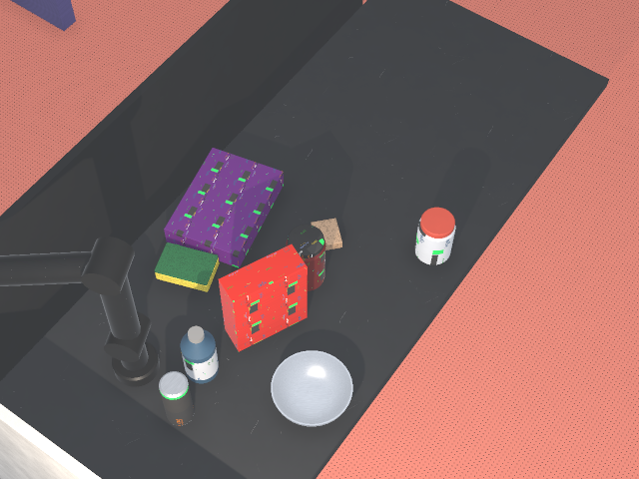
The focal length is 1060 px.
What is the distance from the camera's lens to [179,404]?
6.370ft

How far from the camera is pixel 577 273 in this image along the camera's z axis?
294.4 cm

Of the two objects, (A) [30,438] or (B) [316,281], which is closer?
(A) [30,438]

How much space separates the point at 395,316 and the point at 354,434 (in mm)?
622

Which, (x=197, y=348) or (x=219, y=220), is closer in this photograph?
(x=197, y=348)

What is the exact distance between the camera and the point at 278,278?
1.973 m

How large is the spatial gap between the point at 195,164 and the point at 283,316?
0.581 meters

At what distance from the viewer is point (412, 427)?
269.0cm

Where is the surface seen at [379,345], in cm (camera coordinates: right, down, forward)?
(12.1, 21.2, 212.1)

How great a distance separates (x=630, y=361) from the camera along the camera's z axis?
2.798 metres

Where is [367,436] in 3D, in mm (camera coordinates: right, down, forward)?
(122, 496, 2675)

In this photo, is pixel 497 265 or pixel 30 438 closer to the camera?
pixel 30 438

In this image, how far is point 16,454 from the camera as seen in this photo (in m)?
1.928

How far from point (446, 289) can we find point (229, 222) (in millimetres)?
473

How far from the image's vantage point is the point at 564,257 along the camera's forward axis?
2972mm

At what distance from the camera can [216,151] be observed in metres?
2.320

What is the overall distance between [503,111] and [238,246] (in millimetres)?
723
